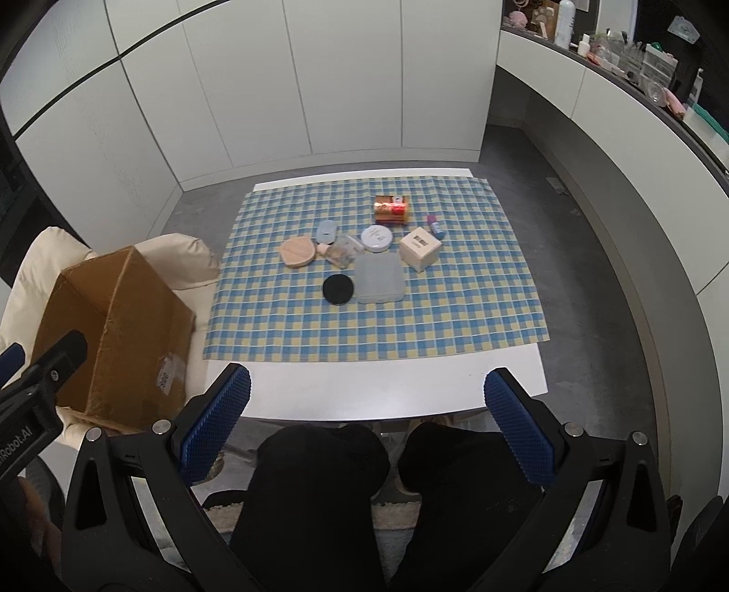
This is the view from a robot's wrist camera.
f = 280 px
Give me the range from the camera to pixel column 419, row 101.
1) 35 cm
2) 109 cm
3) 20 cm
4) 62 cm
2)
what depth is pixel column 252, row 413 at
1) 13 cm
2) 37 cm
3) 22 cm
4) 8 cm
2)
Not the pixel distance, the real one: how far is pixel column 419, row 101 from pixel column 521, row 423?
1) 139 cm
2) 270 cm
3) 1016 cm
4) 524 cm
1)
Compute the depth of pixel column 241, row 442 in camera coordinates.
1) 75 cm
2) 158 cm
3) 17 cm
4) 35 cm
1)
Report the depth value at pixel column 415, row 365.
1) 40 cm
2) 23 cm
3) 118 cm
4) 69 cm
1)
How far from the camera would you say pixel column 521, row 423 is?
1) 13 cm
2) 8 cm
2)
